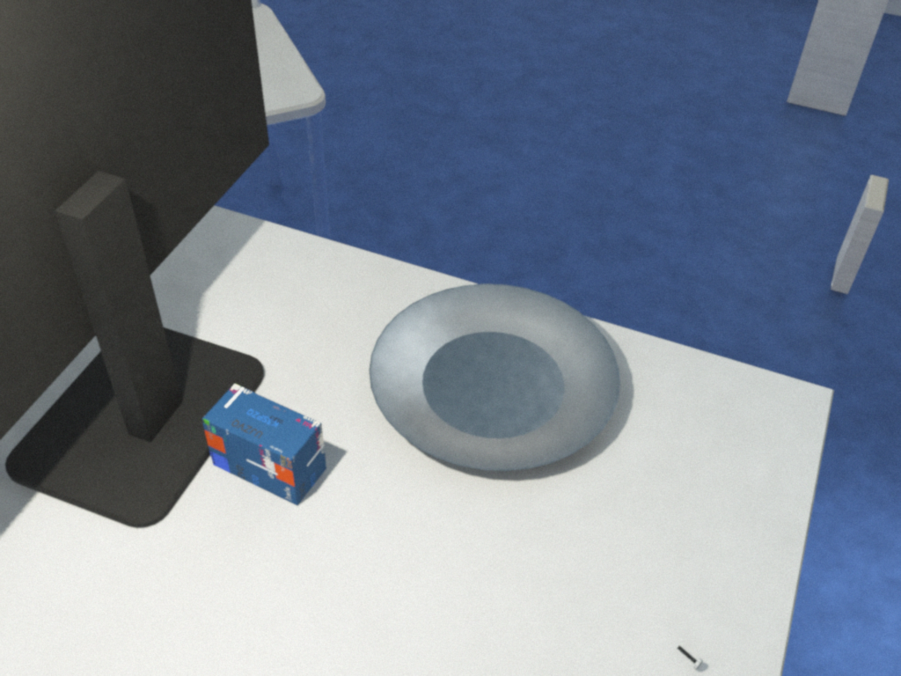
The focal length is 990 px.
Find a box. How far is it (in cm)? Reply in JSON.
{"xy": [266, 444], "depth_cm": 86.1}
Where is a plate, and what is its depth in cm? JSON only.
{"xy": [494, 377], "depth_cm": 101.1}
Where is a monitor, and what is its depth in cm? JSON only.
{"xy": [83, 246], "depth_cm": 76.1}
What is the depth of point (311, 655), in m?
0.80
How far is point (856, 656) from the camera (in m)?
1.58
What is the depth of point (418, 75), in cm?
276.0
